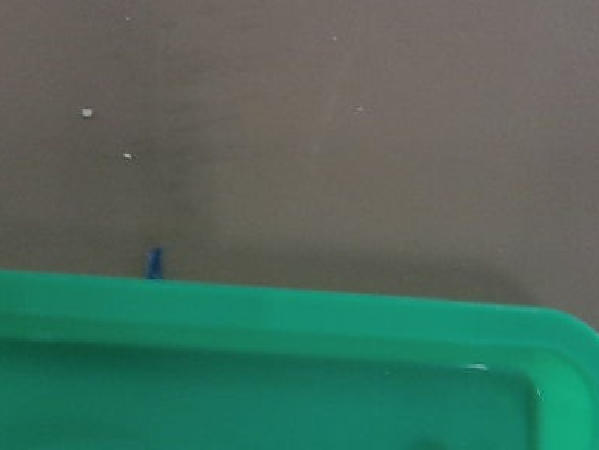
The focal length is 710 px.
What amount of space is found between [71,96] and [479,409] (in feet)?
0.662

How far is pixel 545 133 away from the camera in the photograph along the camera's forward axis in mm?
291

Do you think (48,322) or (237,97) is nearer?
(48,322)

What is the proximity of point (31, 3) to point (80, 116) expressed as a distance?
0.050m

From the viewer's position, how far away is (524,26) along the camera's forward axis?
0.294 meters

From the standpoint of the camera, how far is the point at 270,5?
291mm

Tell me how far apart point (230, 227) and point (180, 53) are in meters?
0.073

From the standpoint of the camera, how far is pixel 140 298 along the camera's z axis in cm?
24.3

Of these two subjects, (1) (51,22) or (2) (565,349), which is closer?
(2) (565,349)

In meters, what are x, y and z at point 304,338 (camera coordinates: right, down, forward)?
(0.002, 0.043, 0.271)

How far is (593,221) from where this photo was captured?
28.8 centimetres

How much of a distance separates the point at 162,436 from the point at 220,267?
6.7 cm

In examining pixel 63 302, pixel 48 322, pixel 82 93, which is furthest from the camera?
pixel 82 93

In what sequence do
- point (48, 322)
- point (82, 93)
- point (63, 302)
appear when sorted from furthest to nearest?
point (82, 93), point (48, 322), point (63, 302)

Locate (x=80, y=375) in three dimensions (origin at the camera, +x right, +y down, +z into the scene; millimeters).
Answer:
(-83, 57, 273)

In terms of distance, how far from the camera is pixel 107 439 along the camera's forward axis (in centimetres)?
27.2

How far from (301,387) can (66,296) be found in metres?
0.094

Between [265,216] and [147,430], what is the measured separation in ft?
0.304

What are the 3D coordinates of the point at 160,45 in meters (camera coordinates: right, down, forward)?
(-0.056, -0.072, 0.287)

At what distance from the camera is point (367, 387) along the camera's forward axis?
27.7 cm

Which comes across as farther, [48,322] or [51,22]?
[51,22]

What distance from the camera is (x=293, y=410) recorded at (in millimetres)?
276

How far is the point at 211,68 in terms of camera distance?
28.7 cm
